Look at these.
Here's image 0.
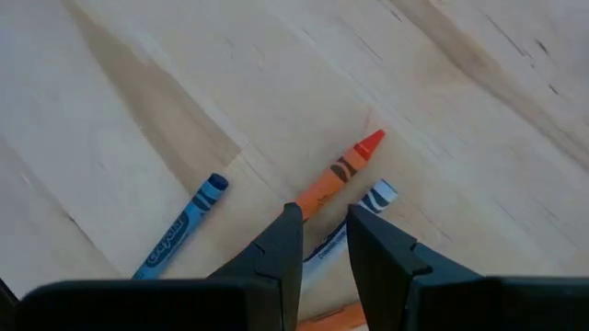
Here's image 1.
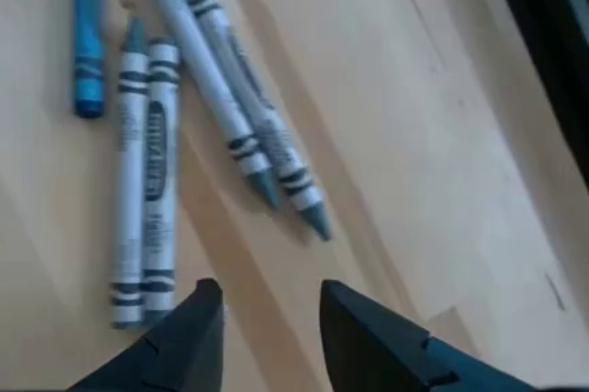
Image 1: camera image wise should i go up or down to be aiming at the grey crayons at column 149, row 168 Up.
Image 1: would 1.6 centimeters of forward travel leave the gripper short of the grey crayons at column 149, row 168 Yes.
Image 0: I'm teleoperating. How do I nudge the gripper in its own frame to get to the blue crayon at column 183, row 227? 5.9 centimeters to the left, 1.1 centimeters down and 1.1 centimeters forward.
